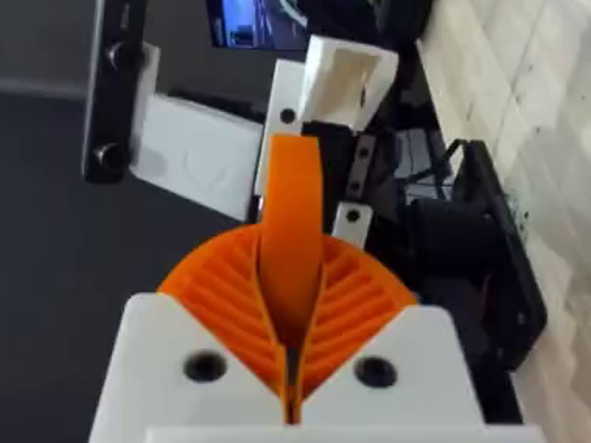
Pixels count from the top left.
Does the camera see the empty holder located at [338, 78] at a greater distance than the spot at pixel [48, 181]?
no
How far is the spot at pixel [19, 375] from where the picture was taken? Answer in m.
about 2.085 m
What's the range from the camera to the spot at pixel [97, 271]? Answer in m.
about 2.451 m
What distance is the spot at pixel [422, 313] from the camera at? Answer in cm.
about 15.9 cm
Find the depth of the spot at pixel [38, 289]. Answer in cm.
about 234.3 cm
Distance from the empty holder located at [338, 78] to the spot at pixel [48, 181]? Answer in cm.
about 281.4 cm
